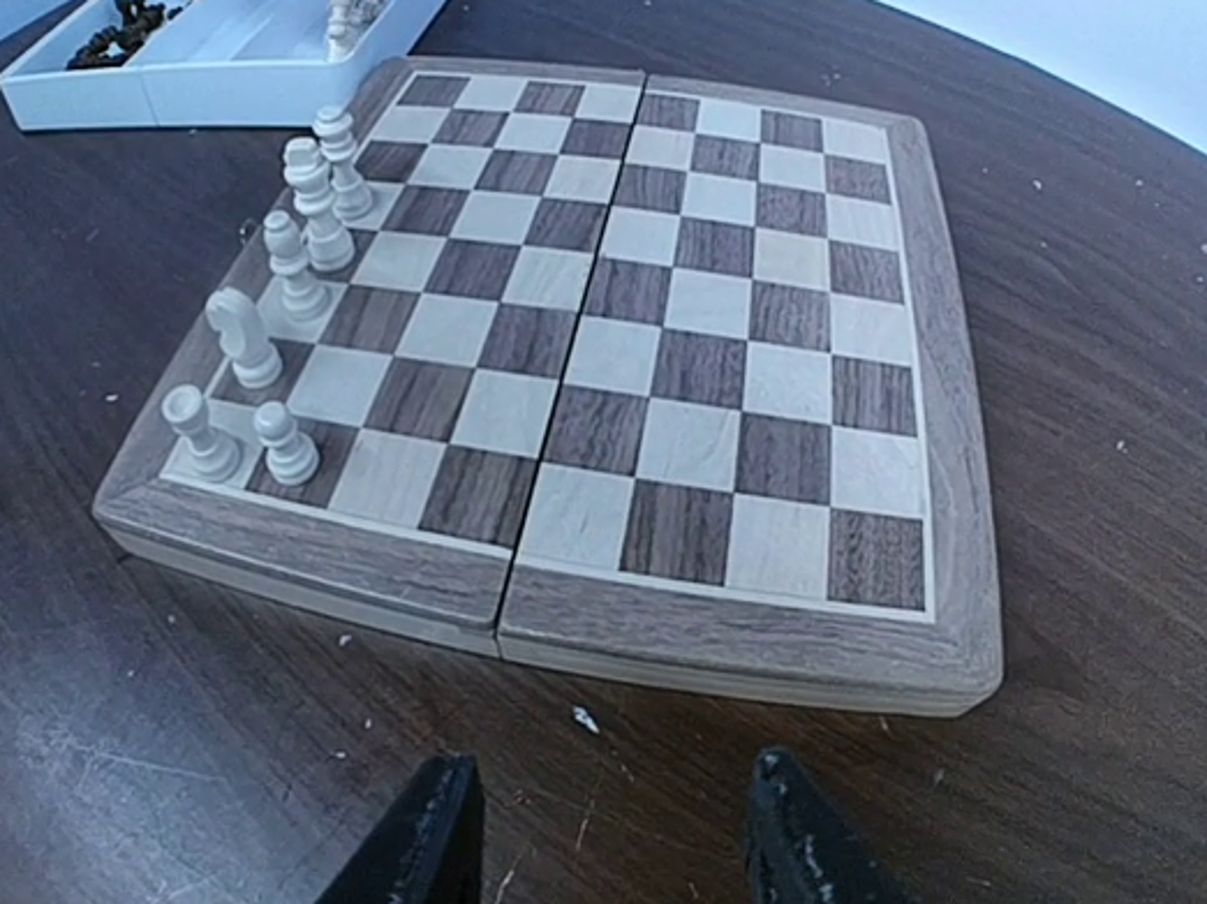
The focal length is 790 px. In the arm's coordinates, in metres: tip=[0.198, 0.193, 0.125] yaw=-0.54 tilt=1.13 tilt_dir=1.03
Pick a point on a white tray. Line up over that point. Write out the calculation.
White tray: pixel (211, 82)
Going straight down, the gripper lands at: (605, 865)
Error right in the image: about -0.211 m
Error up in the image: about 0.346 m
Image right, in the arm's axes = (cos(yaw), sin(yaw)) = (cos(-0.54), sin(-0.54)) = (0.858, -0.514)
Image up, in the arm's axes = (-sin(yaw), cos(yaw)) = (0.514, 0.858)
Move = error right * image right + error up * image up = -0.211 * (0.858, -0.514) + 0.346 * (0.514, 0.858) = (-0.003, 0.405) m
Goal = tip + move = (0.198, 0.193) + (-0.003, 0.405) = (0.195, 0.598) m
Length of the move = sqrt((-0.003)^2 + 0.405^2) = 0.405 m
Lined up before the move (within 0.02 m)? 0.405 >= 0.02, so no
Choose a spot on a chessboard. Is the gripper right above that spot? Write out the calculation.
Chessboard: pixel (627, 382)
Going straight down, the gripper lands at: (605, 865)
Error right in the image: about 0.008 m
Error up in the image: about 0.144 m
Image right, in the arm's axes = (cos(yaw), sin(yaw)) = (cos(-0.54), sin(-0.54)) = (0.858, -0.514)
Image up, in the arm's axes = (-sin(yaw), cos(yaw)) = (0.514, 0.858)
Move = error right * image right + error up * image up = 0.008 * (0.858, -0.514) + 0.144 * (0.514, 0.858) = (0.081, 0.119) m
Goal = tip + move = (0.198, 0.193) + (0.081, 0.119) = (0.279, 0.312) m
Length of the move = sqrt(0.081^2 + 0.119^2) = 0.144 m
Lined up (within 0.02 m)? 0.144 >= 0.02, so no
